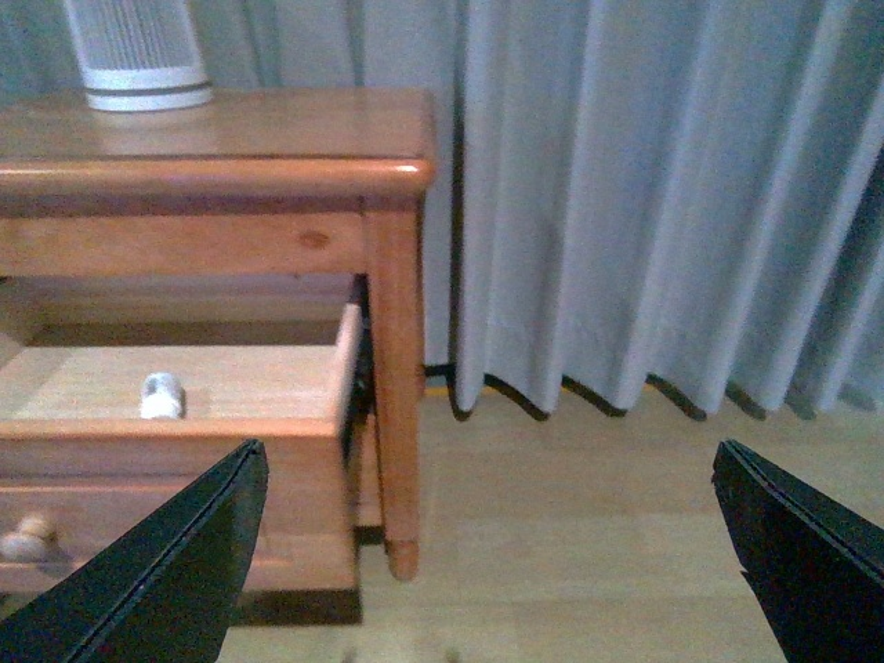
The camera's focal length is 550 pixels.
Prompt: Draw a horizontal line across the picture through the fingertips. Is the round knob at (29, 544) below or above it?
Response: Below

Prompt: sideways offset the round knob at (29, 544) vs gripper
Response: 0.262 m to the left

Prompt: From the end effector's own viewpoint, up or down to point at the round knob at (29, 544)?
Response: Down

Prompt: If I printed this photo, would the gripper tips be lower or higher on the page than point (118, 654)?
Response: Higher

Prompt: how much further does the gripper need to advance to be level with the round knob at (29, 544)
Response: 0.150 m

